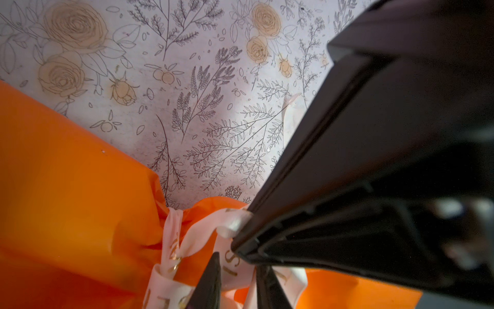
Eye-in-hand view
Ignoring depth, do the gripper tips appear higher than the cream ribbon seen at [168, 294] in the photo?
Yes
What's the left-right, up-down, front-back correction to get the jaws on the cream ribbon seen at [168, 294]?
Left: 3.3 cm, down: 0.2 cm, back: 1.4 cm
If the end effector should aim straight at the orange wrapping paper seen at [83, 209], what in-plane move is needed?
Left: 6.8 cm, up: 3.6 cm
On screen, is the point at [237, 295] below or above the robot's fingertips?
Below
